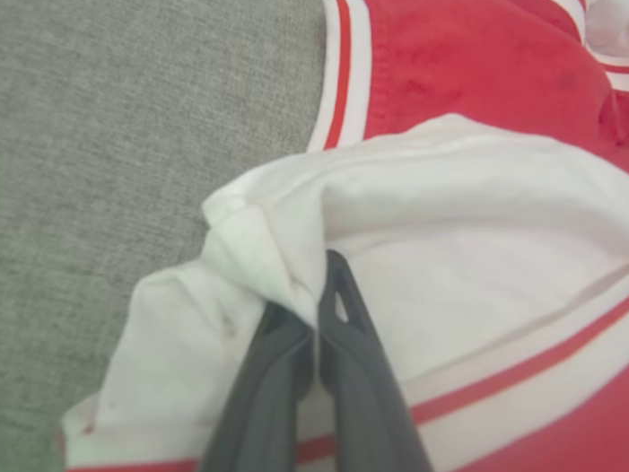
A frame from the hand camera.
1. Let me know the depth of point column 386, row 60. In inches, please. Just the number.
5.7
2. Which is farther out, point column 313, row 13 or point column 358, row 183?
point column 313, row 13
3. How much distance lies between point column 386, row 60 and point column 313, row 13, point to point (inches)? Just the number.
1.5
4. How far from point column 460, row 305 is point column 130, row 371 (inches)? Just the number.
3.0
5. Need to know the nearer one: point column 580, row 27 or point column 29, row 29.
point column 29, row 29
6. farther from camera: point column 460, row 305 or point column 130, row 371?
point column 460, row 305
